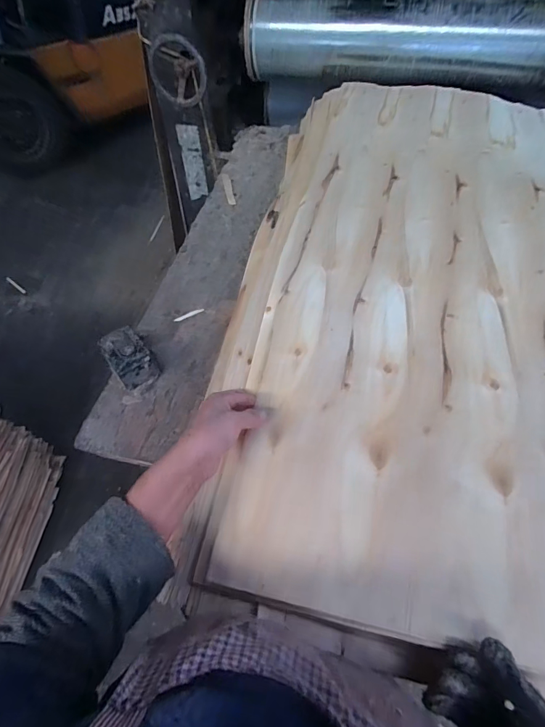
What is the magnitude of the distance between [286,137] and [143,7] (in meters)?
0.481

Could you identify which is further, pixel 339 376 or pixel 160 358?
pixel 160 358

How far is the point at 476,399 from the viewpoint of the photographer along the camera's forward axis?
0.463m

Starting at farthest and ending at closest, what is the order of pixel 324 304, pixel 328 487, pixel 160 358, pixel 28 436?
pixel 28 436
pixel 160 358
pixel 324 304
pixel 328 487

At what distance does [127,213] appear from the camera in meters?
2.209

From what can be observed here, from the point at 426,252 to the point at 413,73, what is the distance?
2.481 ft

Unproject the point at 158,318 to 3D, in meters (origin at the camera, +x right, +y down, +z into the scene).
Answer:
(-0.248, -0.099, 0.790)

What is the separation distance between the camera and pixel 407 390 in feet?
1.566

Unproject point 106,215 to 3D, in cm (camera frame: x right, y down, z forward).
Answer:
(-100.6, -90.1, 219.9)

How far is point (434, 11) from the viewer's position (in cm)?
94.8

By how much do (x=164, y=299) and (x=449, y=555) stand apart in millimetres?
714

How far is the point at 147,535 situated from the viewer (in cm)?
32.8

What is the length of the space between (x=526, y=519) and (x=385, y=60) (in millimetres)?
1208

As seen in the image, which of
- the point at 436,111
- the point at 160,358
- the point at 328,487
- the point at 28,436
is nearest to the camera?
the point at 328,487

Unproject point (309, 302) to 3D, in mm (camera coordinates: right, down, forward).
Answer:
(56, -94, 555)

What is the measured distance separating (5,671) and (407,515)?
14.22 inches

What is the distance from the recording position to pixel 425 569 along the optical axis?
362 millimetres

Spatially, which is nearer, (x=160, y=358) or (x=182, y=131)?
(x=160, y=358)

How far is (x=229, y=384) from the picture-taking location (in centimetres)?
53.7

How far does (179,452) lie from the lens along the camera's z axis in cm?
35.5

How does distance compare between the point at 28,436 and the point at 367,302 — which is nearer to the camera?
the point at 367,302

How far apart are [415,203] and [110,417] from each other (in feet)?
2.318

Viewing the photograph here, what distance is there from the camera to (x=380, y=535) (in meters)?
0.383
